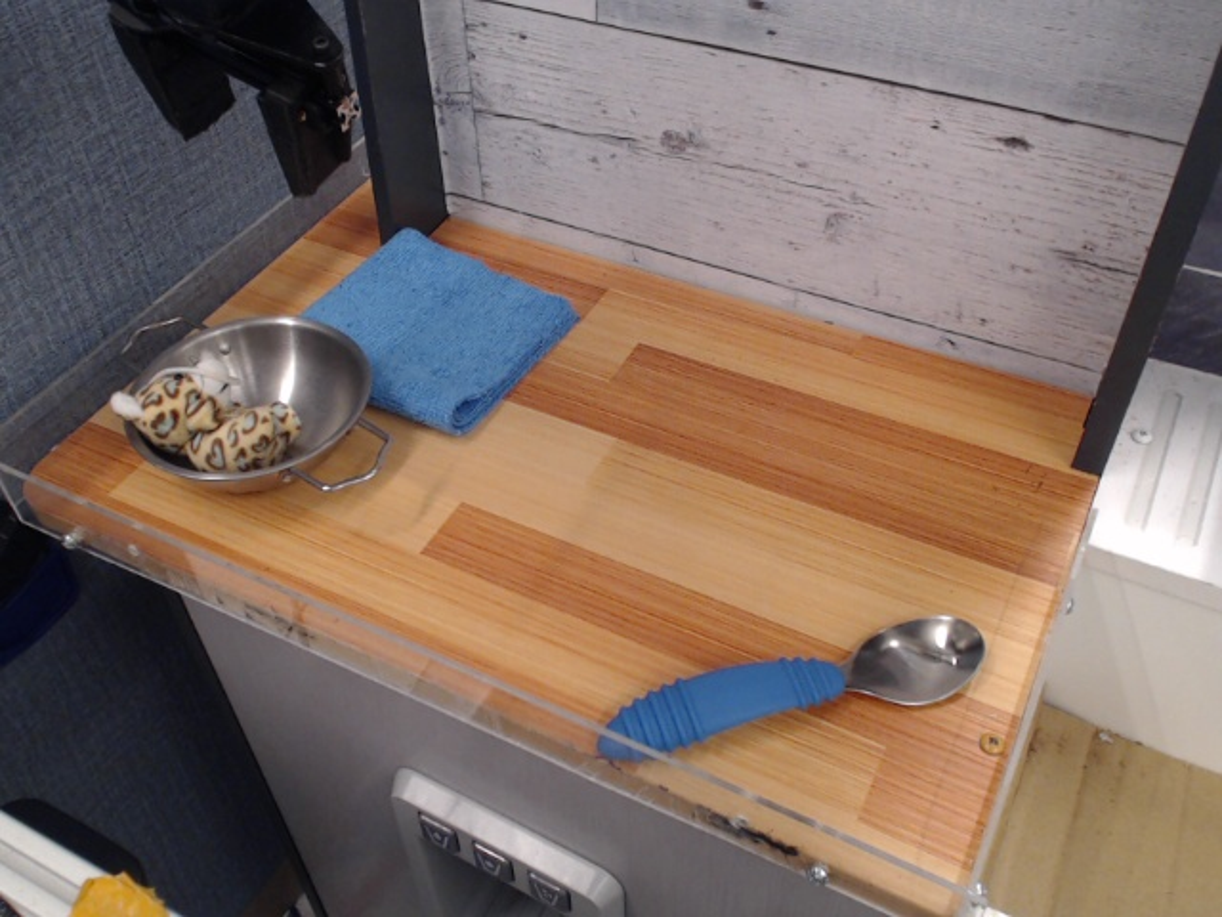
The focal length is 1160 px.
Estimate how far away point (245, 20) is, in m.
0.360
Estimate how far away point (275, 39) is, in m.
0.356
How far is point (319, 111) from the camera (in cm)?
37.2
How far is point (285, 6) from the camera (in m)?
0.363
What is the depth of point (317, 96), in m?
0.369
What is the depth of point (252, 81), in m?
0.381
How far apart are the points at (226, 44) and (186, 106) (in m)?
0.044
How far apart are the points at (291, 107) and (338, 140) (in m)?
0.044
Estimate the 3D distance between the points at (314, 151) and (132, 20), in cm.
7.0
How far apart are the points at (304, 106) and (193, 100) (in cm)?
7.3
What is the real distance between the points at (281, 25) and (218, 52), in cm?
3.3
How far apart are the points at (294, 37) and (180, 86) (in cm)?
7.5
